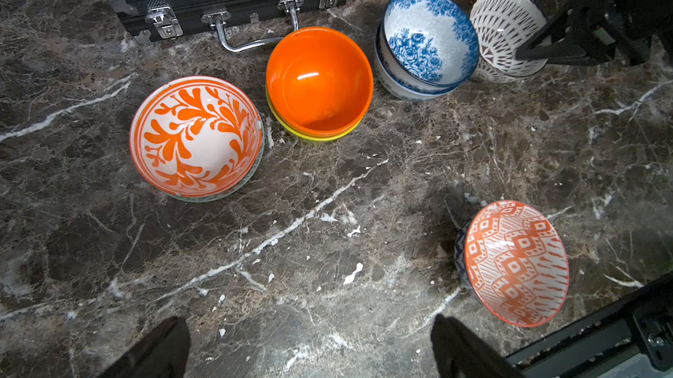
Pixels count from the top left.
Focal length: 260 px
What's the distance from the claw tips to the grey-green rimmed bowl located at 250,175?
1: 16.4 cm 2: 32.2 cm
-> 1
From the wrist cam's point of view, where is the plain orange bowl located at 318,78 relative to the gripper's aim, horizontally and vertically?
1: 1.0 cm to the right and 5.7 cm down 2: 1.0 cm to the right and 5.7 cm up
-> 2
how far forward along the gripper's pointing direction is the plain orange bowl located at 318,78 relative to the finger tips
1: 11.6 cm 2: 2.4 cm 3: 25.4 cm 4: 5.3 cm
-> 3
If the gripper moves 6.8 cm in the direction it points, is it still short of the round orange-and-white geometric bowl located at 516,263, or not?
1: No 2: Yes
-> 2
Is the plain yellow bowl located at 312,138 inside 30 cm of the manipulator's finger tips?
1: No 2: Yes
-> 2
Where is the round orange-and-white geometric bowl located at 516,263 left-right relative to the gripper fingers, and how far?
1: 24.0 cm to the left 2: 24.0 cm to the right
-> 2
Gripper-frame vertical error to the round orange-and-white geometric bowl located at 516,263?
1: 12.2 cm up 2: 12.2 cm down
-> 2
